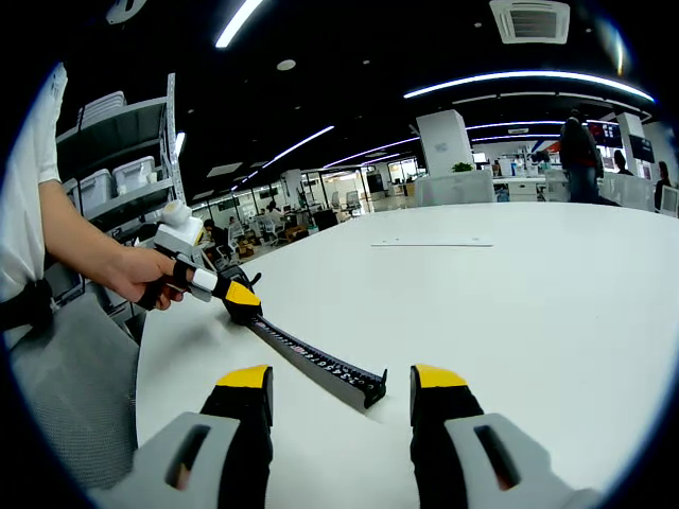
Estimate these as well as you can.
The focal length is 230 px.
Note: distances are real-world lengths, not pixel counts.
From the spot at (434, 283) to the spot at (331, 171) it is 5.10 metres.
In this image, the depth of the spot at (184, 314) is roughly 0.40 metres.
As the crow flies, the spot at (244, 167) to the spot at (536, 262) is 5.84 metres.
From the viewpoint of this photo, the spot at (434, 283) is 0.29 metres away.
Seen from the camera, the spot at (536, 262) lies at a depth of 0.25 metres.
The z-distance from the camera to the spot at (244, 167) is 4.83 metres.
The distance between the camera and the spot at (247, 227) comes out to 5.07 metres.
